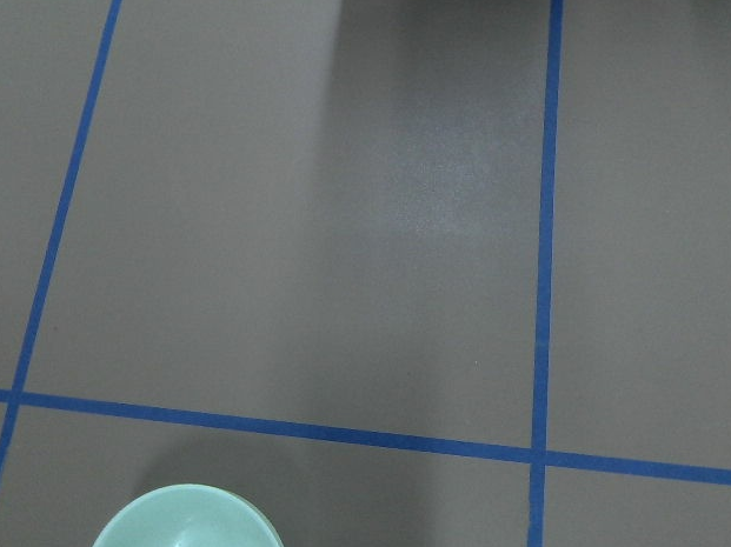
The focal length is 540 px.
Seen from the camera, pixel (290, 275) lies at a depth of 42.5 cm.
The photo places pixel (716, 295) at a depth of 38.5 cm.
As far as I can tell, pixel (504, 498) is 37.0 cm from the camera.
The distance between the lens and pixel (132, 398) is 41.6 cm.
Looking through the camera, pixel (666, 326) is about 38.4 cm away.
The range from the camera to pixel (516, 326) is 39.6 cm.
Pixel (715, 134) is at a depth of 41.2 cm.
